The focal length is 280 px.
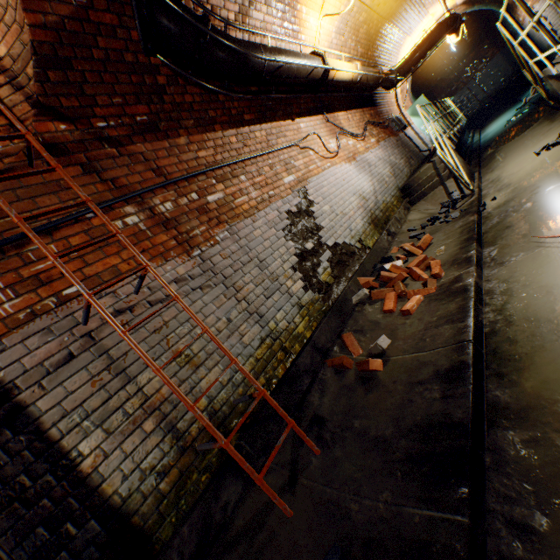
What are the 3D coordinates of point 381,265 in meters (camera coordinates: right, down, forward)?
(1.53, -0.22, 4.25)

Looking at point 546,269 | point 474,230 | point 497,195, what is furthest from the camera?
point 497,195

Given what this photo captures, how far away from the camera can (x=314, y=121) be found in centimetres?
597

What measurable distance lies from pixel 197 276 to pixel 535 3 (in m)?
13.5

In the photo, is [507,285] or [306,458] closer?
[306,458]

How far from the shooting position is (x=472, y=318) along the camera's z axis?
2367 millimetres

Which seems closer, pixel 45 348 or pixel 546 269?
pixel 45 348

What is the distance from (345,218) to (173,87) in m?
3.21

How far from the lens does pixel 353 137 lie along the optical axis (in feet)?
23.6

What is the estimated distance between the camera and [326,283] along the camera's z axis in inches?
152

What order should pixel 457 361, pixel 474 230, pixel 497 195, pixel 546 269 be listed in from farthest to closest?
pixel 497 195
pixel 474 230
pixel 546 269
pixel 457 361

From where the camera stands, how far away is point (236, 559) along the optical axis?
5.42 ft

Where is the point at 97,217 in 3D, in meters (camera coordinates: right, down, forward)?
(-1.58, -0.54, 2.43)

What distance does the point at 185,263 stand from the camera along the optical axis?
276cm

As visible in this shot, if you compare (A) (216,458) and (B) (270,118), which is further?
(B) (270,118)

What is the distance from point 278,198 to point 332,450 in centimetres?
327

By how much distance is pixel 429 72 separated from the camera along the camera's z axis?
17.2m

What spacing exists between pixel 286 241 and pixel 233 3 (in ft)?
10.7

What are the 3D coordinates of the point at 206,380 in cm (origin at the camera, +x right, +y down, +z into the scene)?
(-62, 84, 236)

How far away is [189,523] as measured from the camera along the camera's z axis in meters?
1.78

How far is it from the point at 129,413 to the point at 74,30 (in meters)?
3.22

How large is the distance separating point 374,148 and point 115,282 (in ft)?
26.4

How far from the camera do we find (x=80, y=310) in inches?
81.7
